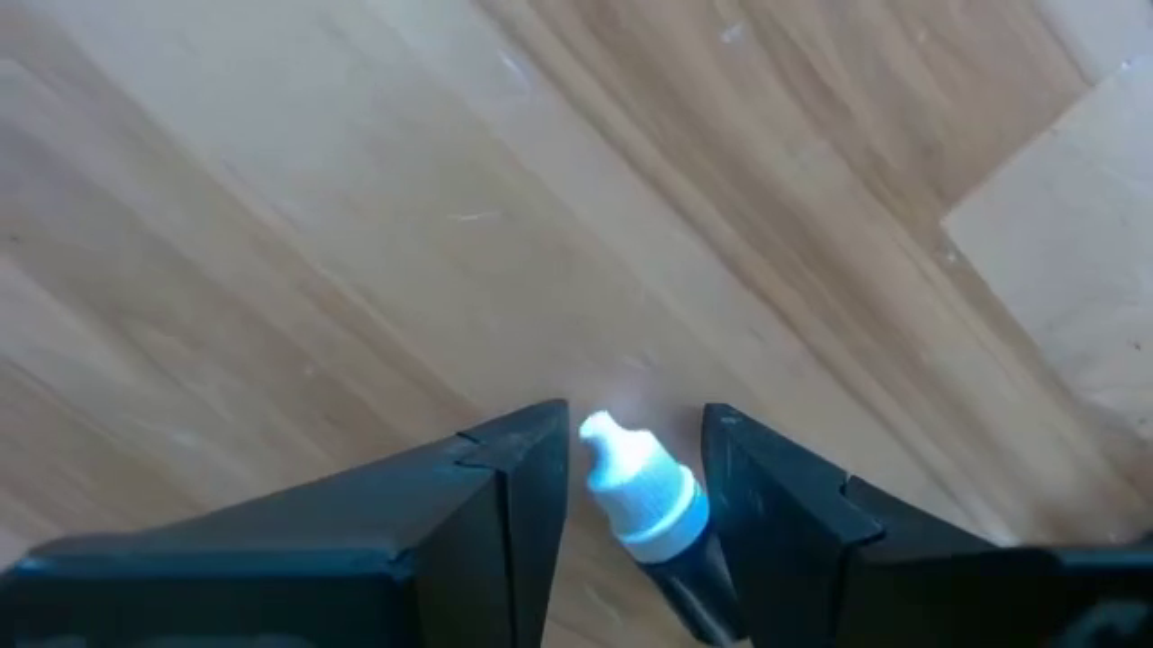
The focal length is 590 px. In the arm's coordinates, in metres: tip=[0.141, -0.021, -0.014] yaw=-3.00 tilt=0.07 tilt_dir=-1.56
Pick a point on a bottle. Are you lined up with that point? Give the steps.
Bottle: at (645, 488)
Going straight down, the gripper lands at: (643, 424)
Gap right in the picture ≈ 0.000 m
Gap up in the picture ≈ -0.009 m
Picture right, in the arm's axes = (cos(yaw), sin(yaw)) = (cos(-3.00), sin(-3.00)) = (-0.990, -0.141)
Picture up, in the arm's axes = (-sin(yaw), cos(yaw)) = (0.141, -0.990)
Move = gap right * picture right + gap up * picture up = 0.000 * (-0.990, -0.141) + (-0.009) * (0.141, -0.990) = (-0.001, 0.009) m
Goal = tip + move = (0.141, -0.021) + (-0.001, 0.009) = (0.140, -0.012) m
Distance to move = sqrt((-0.001)^2 + 0.009^2) = 0.009 m
Lined up (within 0.02 m)? 0.009 < 0.02, so yes
